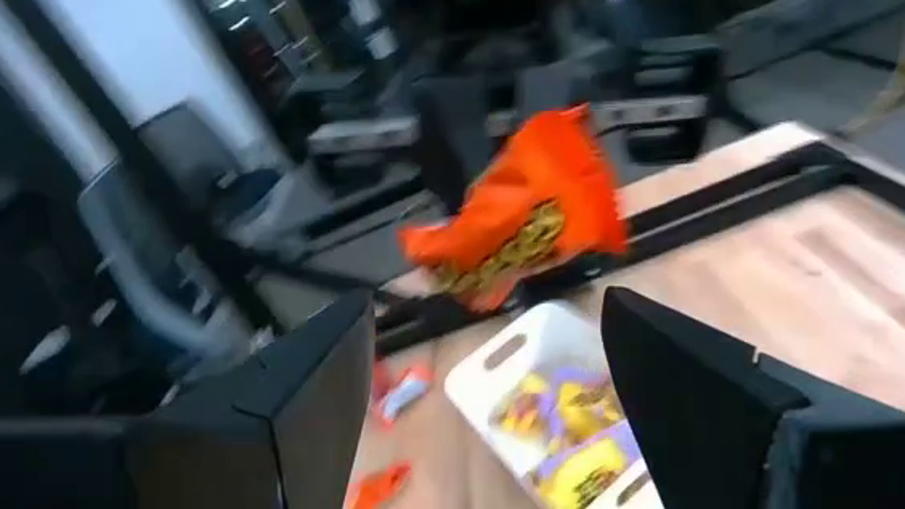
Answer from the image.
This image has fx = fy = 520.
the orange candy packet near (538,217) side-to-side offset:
1.6 centimeters to the right
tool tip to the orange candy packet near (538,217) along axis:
4.4 centimeters
